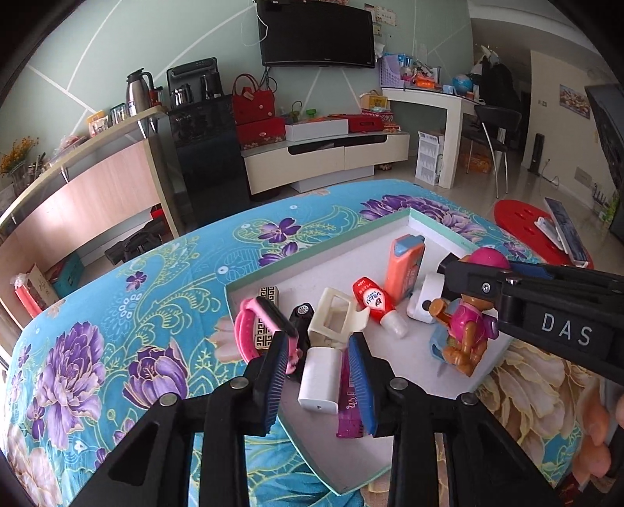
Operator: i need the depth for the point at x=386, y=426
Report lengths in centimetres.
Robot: 6.2 centimetres
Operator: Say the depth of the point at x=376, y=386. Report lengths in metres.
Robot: 0.075 metres
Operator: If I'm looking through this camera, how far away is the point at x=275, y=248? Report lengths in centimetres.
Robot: 33.6 centimetres
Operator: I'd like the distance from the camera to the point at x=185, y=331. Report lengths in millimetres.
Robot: 241 millimetres
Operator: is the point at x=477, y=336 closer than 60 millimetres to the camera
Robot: No
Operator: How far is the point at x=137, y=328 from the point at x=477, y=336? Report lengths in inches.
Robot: 13.9 inches
